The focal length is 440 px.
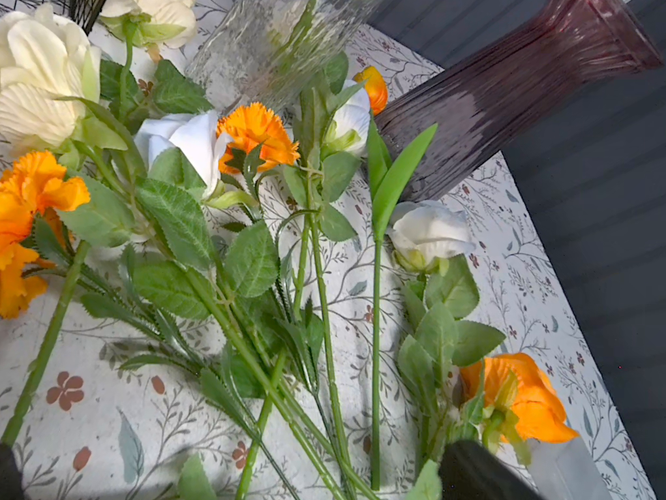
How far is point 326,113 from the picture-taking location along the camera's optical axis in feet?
1.162

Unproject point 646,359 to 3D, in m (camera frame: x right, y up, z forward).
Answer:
(0.366, -0.121, 0.654)

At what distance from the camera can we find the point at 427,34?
0.694m

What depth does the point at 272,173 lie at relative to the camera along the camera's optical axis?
1.153 ft

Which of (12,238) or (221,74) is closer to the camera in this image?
(12,238)

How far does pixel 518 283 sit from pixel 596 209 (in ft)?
0.646

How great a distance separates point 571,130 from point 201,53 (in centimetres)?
60.9

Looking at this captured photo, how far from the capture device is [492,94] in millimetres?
393

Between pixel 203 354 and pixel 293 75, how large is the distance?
0.187 meters

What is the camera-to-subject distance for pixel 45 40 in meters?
0.175

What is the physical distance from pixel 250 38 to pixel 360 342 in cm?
22.3

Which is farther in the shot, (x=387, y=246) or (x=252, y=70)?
(x=387, y=246)

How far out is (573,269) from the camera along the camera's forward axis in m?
0.712

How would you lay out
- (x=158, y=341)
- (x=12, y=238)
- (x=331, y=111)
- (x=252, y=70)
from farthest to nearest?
1. (x=331, y=111)
2. (x=252, y=70)
3. (x=158, y=341)
4. (x=12, y=238)

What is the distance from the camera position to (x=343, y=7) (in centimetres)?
26.8

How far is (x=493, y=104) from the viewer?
1.299 feet

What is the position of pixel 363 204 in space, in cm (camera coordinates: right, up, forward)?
(2.3, 4.1, 43.0)

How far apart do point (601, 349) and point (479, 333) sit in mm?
384

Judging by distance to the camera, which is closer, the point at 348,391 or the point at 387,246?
the point at 348,391

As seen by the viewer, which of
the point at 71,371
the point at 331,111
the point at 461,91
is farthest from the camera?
the point at 461,91

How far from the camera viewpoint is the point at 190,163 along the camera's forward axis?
226 millimetres

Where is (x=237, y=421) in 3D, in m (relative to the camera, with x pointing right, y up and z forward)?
(-0.052, -0.085, 0.234)

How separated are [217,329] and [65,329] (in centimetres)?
9.1
